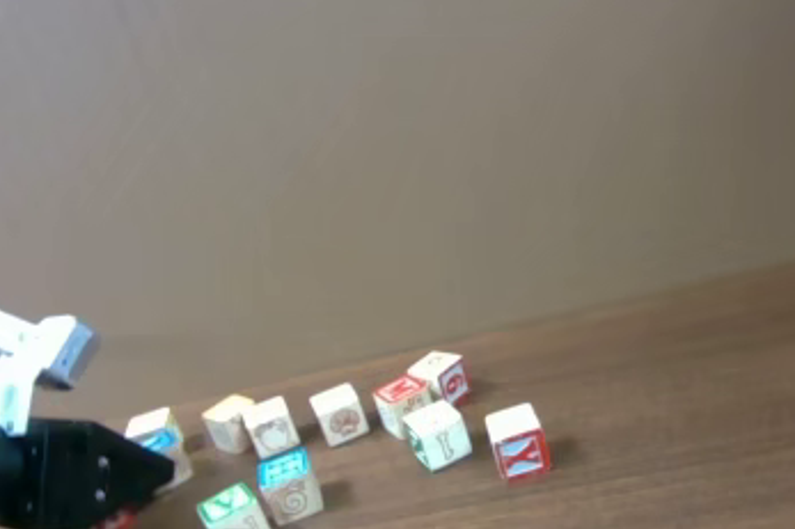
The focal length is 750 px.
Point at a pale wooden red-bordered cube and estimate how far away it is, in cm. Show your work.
Pixel: (516, 433)
Edges: (508, 408), (529, 478)
Span in pixels = sqrt((529 - 508)^2 + (478 - 408)^2) = 73 px
Actual span ≈ 4.3 cm
Depth = focal length * actual span / span in pixels = 750 * 4.3 / 73 = 44.2 cm
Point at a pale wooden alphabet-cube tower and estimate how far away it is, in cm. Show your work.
Pixel: (434, 424)
Edges: (426, 408), (451, 462)
Span in pixels = sqrt((451 - 426)^2 + (462 - 408)^2) = 60 px
Actual span ≈ 3.7 cm
Depth = focal length * actual span / span in pixels = 750 * 3.7 / 60 = 46.2 cm
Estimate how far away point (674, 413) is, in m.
0.462
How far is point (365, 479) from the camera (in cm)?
47.8
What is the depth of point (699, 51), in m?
0.557
